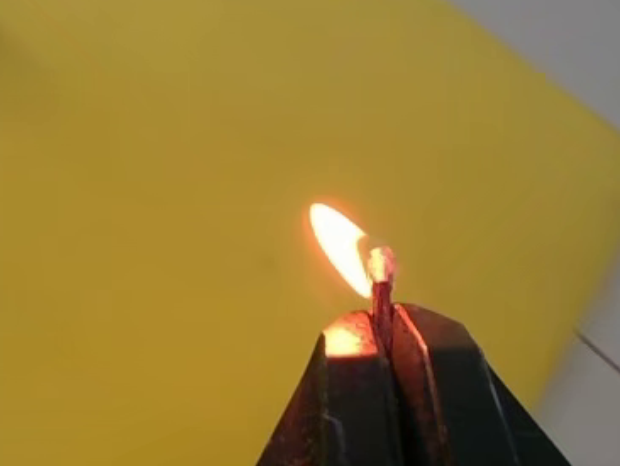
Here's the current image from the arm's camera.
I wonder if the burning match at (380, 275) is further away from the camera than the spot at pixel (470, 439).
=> yes
